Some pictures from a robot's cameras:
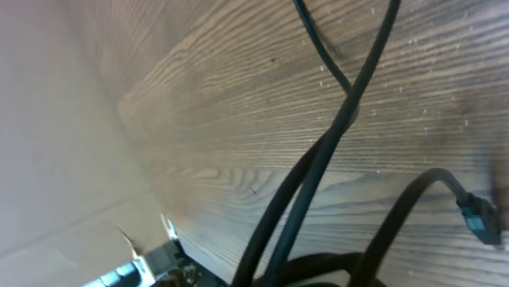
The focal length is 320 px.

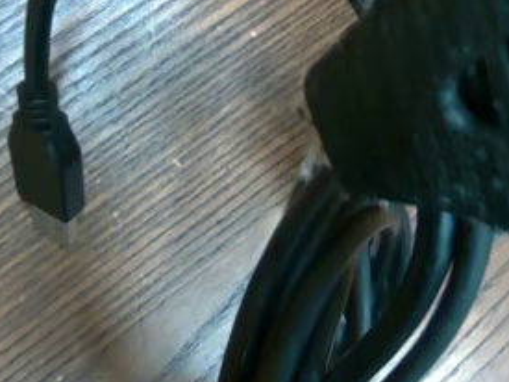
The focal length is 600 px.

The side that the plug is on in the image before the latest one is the right.
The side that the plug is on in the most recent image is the left.
